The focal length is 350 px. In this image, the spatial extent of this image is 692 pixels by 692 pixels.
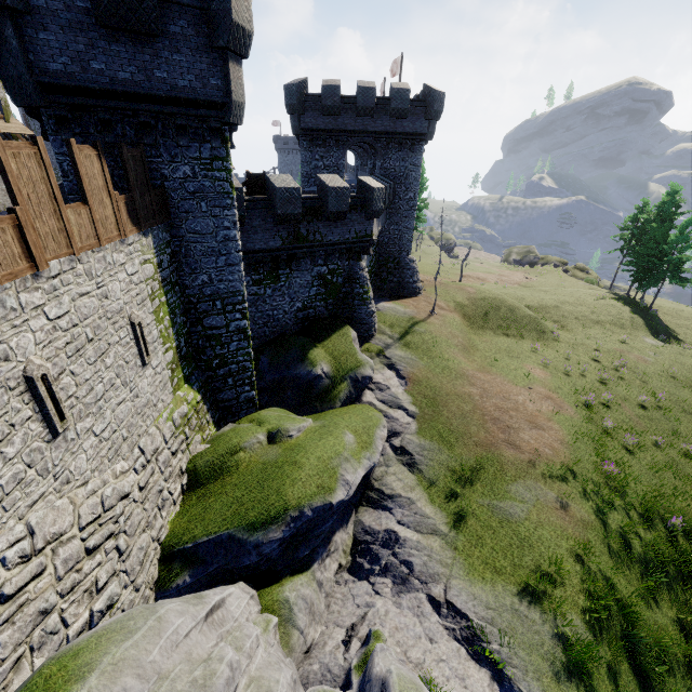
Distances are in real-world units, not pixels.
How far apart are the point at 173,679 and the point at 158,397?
7766 mm

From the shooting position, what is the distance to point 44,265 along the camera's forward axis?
6.55 metres

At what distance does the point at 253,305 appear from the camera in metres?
20.3

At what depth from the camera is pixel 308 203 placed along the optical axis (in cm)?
1902

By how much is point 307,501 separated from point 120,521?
5.02 meters

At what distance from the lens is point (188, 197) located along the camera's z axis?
38.8ft

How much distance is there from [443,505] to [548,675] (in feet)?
18.9

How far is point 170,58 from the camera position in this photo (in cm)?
977

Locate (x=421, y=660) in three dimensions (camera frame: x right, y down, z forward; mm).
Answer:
(1955, 8170, 9000)

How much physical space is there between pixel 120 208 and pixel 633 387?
3054cm

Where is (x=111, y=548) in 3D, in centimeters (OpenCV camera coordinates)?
(-551, 477, 814)

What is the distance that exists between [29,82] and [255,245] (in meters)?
10.4

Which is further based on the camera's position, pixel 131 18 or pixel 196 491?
pixel 196 491

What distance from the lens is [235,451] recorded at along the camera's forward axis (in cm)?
1286

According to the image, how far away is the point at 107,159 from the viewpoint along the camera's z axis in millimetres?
10297

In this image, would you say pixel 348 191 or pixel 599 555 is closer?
pixel 599 555

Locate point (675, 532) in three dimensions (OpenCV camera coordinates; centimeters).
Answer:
(1346, 763, 1415)

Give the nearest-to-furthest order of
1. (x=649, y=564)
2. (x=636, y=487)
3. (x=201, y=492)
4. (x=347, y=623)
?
(x=347, y=623) → (x=201, y=492) → (x=649, y=564) → (x=636, y=487)

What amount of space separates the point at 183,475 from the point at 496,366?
65.6 ft

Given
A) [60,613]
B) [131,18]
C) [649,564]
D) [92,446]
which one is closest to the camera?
[60,613]

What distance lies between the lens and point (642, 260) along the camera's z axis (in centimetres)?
4019

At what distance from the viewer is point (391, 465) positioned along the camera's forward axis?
53.4 feet
